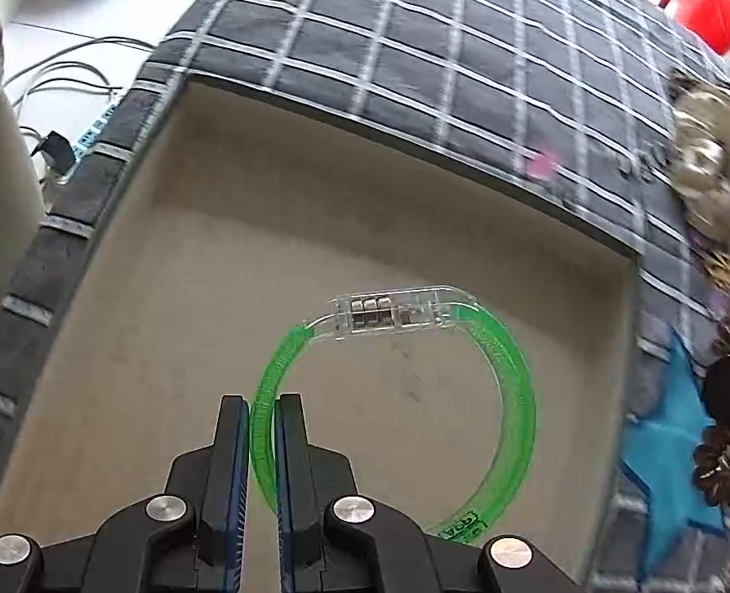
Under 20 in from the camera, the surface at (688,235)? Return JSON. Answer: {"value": true}
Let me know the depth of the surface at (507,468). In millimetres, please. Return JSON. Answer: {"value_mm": 131}
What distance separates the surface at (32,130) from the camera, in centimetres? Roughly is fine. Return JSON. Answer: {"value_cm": 75}
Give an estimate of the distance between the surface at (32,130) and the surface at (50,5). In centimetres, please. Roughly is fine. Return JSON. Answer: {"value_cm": 37}
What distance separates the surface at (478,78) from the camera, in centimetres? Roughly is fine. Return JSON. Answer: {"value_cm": 26}
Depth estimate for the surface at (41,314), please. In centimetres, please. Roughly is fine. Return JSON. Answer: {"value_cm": 17}
